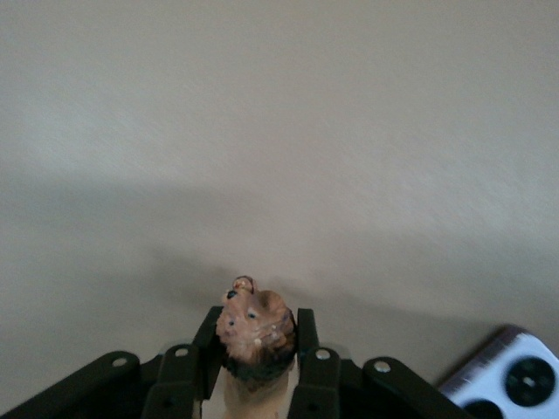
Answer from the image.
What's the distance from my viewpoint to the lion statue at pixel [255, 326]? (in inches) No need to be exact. Around 5 in.
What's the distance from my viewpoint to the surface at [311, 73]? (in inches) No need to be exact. Around 8 in.
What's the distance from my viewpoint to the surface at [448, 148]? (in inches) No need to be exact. Around 8 in.
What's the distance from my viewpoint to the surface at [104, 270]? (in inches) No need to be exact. Around 9 in.
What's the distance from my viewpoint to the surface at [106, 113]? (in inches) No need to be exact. Around 9 in.
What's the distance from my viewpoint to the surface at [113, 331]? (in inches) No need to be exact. Around 9 in.
